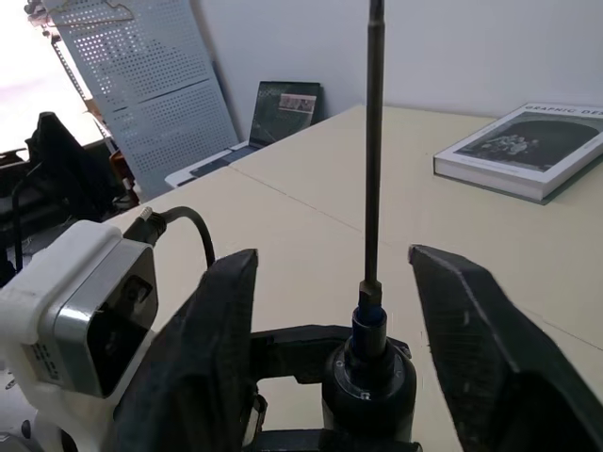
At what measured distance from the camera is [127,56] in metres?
1.366

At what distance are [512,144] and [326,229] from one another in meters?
0.268

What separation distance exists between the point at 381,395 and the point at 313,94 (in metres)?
1.027

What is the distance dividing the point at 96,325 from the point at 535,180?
444 mm

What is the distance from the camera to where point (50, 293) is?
10.7cm

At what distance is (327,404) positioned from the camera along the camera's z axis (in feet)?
0.421

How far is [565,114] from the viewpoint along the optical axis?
0.518 m

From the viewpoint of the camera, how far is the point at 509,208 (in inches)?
16.49

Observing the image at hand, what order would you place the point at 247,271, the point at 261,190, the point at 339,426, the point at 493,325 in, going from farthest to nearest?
the point at 261,190 → the point at 339,426 → the point at 247,271 → the point at 493,325

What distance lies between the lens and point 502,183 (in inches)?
17.34

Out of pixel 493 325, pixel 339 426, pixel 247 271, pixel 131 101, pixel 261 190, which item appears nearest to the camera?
pixel 493 325

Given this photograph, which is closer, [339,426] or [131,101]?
[339,426]

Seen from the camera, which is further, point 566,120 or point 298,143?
point 298,143

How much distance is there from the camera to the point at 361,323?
0.106 metres

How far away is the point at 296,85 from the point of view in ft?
3.679

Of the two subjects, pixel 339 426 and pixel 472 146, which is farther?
pixel 472 146

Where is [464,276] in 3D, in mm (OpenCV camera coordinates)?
(34, 10, 76)

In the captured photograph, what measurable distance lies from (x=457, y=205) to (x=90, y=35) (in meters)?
1.407

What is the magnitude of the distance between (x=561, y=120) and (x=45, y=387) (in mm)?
623

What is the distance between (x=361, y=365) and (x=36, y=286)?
10.1 cm

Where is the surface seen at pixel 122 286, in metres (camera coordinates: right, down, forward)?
(-0.057, 0.019, 0.120)

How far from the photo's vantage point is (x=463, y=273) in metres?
0.077

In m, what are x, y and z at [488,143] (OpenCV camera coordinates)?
(0.260, -0.115, 0.506)
